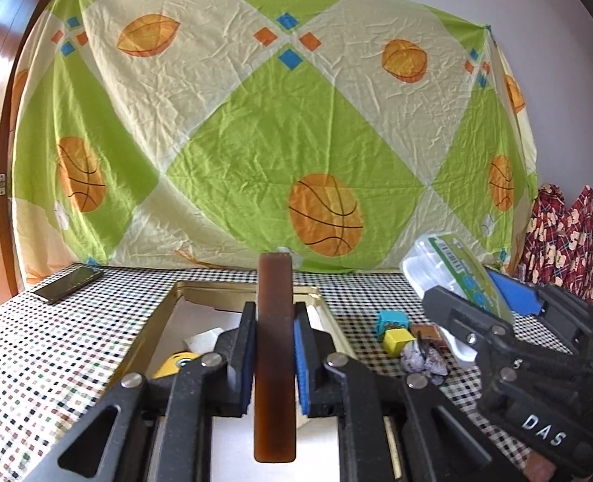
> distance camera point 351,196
The camera is separated from point 351,196 by 49.3 cm.
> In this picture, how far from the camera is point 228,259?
The depth of point 228,259 is 51.0 cm.
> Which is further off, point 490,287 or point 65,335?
From the camera's viewpoint, the farther of point 490,287 and point 65,335 is point 65,335.
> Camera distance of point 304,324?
Measured from the camera, point 304,324 is 10.0 cm away.
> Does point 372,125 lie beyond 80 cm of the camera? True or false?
False
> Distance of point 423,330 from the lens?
Point 423,330 sits 31.0 cm from the camera.
